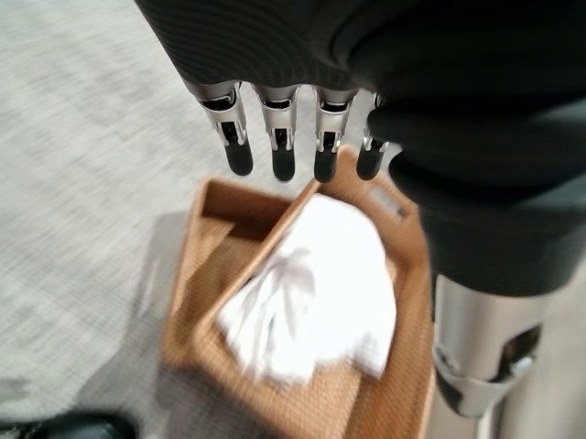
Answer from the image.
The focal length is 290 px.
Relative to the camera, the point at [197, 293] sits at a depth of 439 mm.
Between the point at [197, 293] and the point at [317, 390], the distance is 226 mm.
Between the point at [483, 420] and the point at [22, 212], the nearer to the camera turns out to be the point at [483, 420].
